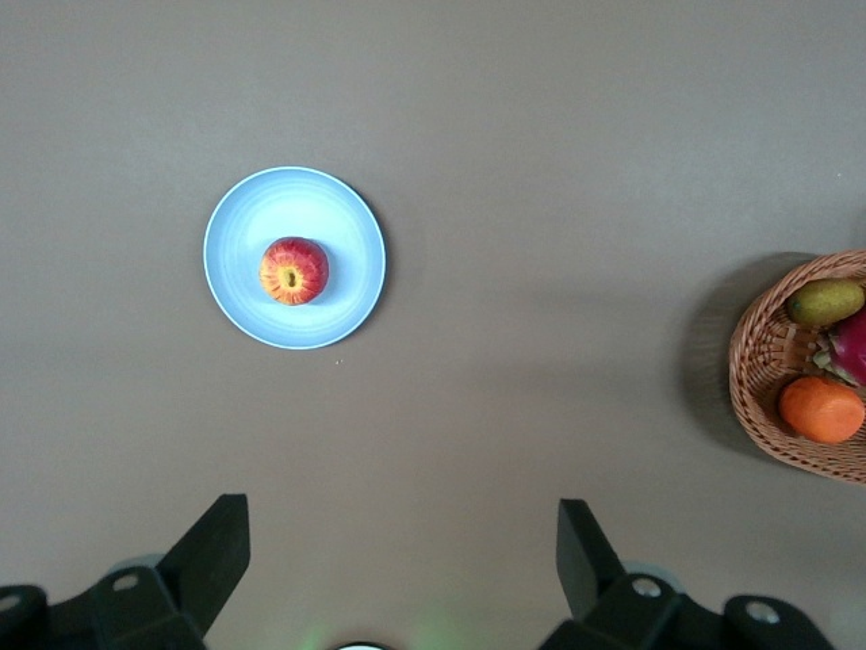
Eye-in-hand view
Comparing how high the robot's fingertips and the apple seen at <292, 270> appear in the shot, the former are lower.
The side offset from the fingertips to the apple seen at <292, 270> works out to 14 centimetres to the left.
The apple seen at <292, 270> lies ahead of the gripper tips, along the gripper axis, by 38 centimetres.
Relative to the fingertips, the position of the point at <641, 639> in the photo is lower.
